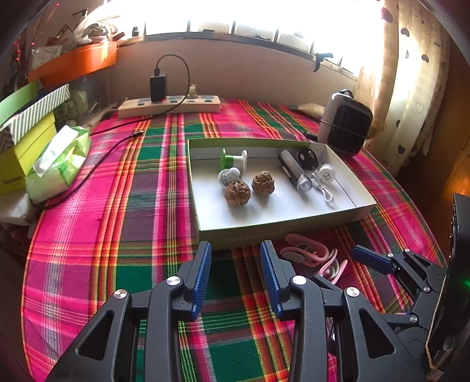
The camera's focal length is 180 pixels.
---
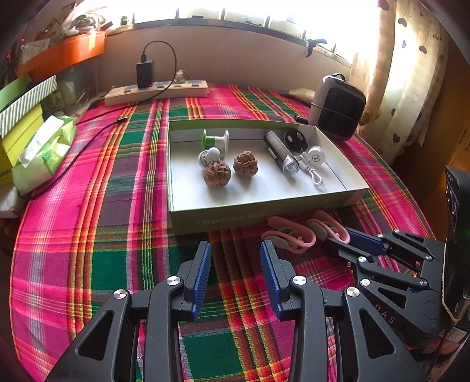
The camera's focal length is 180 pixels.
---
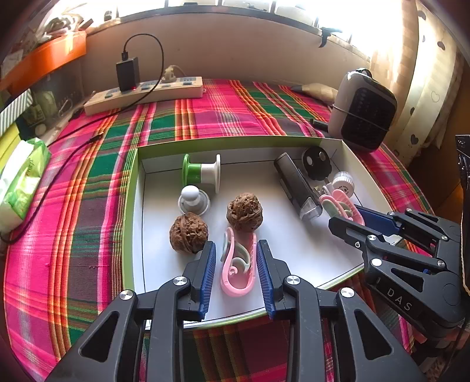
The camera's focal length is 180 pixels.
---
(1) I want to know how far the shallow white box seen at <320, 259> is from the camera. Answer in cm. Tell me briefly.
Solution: Estimated at 13.8 cm.
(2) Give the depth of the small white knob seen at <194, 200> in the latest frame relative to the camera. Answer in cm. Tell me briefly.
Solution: Roughly 13.2 cm.
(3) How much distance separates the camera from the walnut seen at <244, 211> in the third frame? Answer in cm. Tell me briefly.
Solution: Somewhere near 12.7 cm.
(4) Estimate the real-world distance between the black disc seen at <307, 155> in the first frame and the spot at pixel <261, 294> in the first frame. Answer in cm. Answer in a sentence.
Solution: They're about 22.1 cm apart.
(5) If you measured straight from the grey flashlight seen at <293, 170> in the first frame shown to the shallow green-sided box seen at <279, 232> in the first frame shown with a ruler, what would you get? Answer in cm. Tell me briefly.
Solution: Best guess: 10.3 cm.
